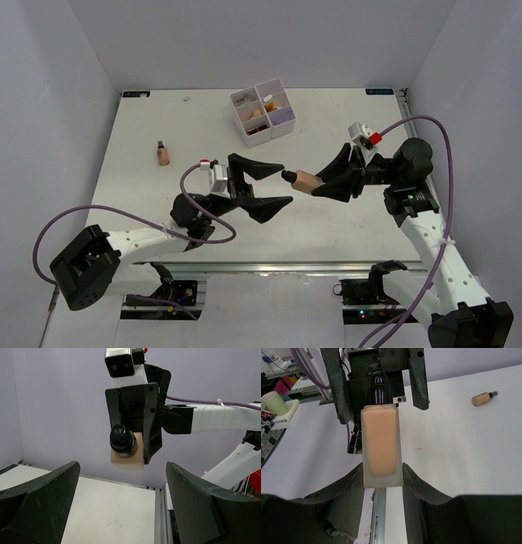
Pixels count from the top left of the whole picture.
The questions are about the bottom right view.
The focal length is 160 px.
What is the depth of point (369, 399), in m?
0.143
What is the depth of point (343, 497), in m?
0.075
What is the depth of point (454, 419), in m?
0.591
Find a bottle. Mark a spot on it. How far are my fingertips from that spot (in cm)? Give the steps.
Where the fingertips would meet: at (384, 466), depth ≈ 14.9 cm
Bottle: at (381, 446), depth ≈ 13.2 cm
Forward = object depth − fingertip depth = 13.2 − 14.9 = -1.7 cm
Right of the fingertips ≈ -0.2 cm
Down from the fingertips ≈ -1.8 cm
Distance = √(forward² + right² + down²) = √((-1.7)² + (-0.2)² + (-1.8)²) = 2.5 cm
